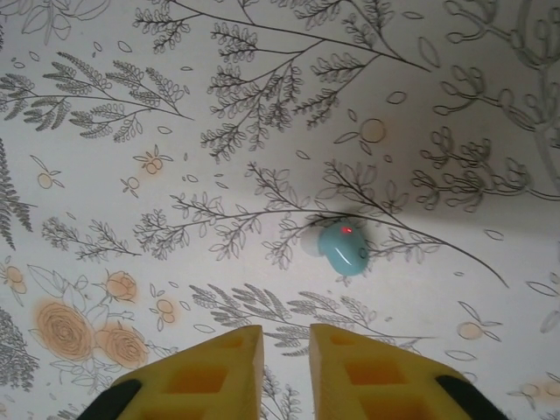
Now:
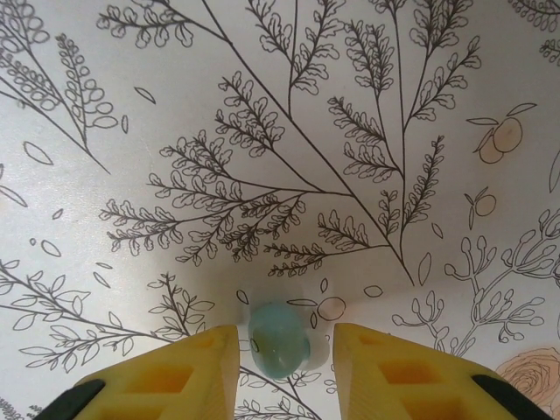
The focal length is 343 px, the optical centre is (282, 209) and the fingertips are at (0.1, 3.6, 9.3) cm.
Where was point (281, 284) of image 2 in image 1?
[321, 132]
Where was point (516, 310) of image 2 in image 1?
out of view
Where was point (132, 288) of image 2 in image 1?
[238, 182]
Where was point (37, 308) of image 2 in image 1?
[203, 218]
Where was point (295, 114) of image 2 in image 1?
[255, 20]
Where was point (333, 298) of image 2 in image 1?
[368, 121]
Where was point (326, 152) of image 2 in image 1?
[287, 26]
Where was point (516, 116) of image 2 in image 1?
out of view
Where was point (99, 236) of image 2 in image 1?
[207, 158]
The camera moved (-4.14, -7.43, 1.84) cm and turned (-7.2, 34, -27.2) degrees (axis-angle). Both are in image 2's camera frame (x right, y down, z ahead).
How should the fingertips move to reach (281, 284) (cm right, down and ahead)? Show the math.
Match in image 1: (321, 132)
Lens distortion: small
Corrected for the turn = (321, 132) rotated by (7.2, -34, 27.2) degrees = (159, 55)
Shift in y = 55 − 284 = -229 px
Pixels from centre = 55 − 209 = -154 px
Depth = (focal length × move down − pixels from centre × move ahead) ÷ shift = (343 × (-7.43) − (-154) × 1.84) ÷ (-229) = (-2548.49 − (-283.36)) ÷ (-229) = -2265.13 ÷ (-229) = 9.9 cm
Right of the camera = (x − centre x) × depth ÷ focal length = (281 − 282) × 9.9 ÷ 343 = 0.0 cm
Down from the camera = (y − centre y) × depth ÷ focal length = (284 − 209) × 9.9 ÷ 343 = 2.2 cm
Offset = (right, down, depth) − fingertips = (0.0, 2.2, 9.9) − (0.1, 3.6, 9.3) = (-0.1, -1.4, 0.6) cm
Would closing now pinch that exact spot? maybe
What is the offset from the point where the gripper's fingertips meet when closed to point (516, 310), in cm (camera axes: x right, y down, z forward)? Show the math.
Match in image 1: out of view, so can't triangulate
Estimated depth ≈ 11.9 cm
Right of the camera = (x − centre x) × depth ÷ focal length = (516 − 282) × 11.9 ÷ 343 = 8.1 cm
Down from the camera = (y − centre y) × depth ÷ focal length = (310 − 209) × 11.9 ÷ 343 = 3.5 cm
Offset = (right, down, depth) − fingertips = (8.1, 3.5, 11.9) − (0.1, 3.6, 9.3) = (8.0, -0.1, 2.6) cm
Would closing now pinch that exact spot? no
